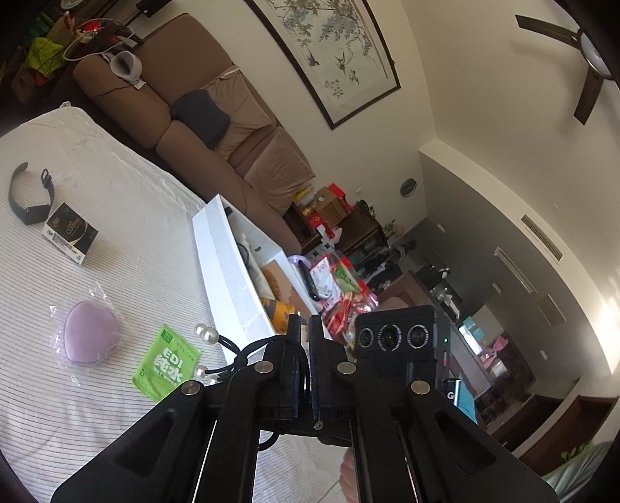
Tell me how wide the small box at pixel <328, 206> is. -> 26.4 centimetres
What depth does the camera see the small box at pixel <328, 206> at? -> 247.8 centimetres
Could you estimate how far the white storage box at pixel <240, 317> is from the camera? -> 36.1 centimetres
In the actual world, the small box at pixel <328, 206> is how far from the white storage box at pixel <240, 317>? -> 223.6 centimetres
